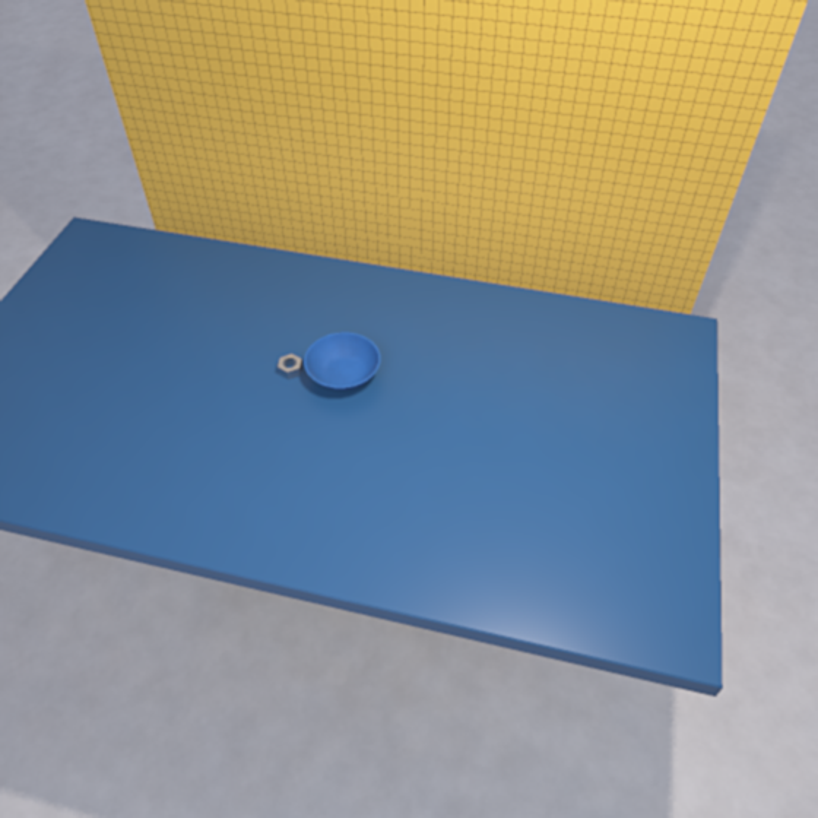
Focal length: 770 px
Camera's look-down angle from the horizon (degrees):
50 degrees
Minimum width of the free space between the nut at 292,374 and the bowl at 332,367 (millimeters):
13 millimeters
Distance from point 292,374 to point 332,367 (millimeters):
60 millimeters
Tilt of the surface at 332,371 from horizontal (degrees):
2 degrees
